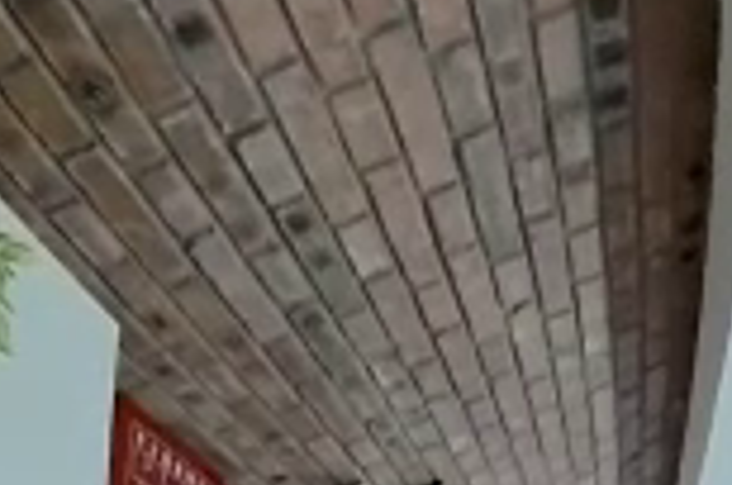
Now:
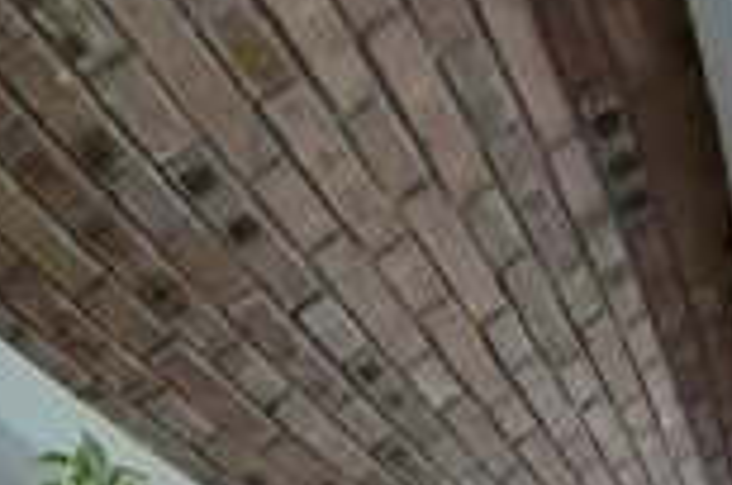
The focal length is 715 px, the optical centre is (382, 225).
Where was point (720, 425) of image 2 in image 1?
[641, 360]
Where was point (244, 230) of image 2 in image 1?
[194, 32]
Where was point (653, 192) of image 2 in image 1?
[634, 92]
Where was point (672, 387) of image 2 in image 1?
[605, 309]
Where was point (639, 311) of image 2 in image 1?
[590, 219]
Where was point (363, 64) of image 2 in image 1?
out of view
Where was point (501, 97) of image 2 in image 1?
out of view
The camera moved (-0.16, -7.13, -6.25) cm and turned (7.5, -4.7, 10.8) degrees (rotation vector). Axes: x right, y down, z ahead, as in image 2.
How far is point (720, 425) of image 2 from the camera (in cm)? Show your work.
Same point in image 1: (641, 360)
Lens distortion: too large to triangulate
Depth by eye ≈ 127.3 cm
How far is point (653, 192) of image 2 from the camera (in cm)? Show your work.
Same point in image 1: (634, 92)
Lens distortion: too large to triangulate
Depth by eye ≈ 88.1 cm
